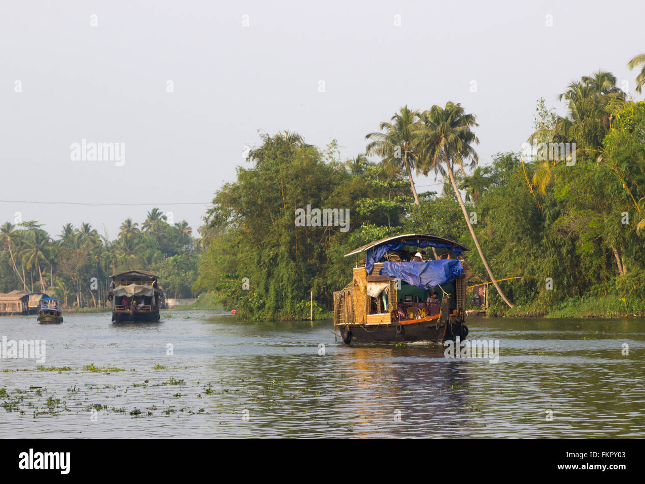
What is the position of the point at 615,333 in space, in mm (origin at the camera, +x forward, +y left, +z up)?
(38599, -14600, -4577)

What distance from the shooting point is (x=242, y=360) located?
3000 centimetres

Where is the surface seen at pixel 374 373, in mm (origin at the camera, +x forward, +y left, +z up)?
(23735, -1582, -4040)

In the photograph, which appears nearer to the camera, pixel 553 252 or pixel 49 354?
pixel 49 354

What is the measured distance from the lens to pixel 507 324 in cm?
5100

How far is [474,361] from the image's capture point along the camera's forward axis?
26971 mm

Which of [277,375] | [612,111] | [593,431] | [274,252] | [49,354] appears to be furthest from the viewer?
[274,252]

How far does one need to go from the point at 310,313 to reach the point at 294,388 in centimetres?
4137

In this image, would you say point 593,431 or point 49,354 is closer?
point 593,431

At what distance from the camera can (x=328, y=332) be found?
1859 inches

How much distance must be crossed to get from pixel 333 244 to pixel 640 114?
25.9 metres

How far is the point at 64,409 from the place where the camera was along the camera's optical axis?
17123 millimetres

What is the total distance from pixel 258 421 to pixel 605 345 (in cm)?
2142

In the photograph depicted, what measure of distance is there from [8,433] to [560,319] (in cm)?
4650

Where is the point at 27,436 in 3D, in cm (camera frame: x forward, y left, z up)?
(1398, 533, -350)

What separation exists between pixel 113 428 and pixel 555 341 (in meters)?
25.0

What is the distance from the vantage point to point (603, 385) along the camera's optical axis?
65.2 feet

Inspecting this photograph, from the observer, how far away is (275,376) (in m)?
23.8

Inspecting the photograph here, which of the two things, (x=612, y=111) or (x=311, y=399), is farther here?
(x=612, y=111)

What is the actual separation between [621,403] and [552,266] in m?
41.5

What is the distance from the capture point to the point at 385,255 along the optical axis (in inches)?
1408

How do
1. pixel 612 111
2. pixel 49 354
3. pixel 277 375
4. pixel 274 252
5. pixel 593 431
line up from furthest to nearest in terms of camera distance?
pixel 274 252 → pixel 612 111 → pixel 49 354 → pixel 277 375 → pixel 593 431

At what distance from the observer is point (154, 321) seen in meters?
74.3
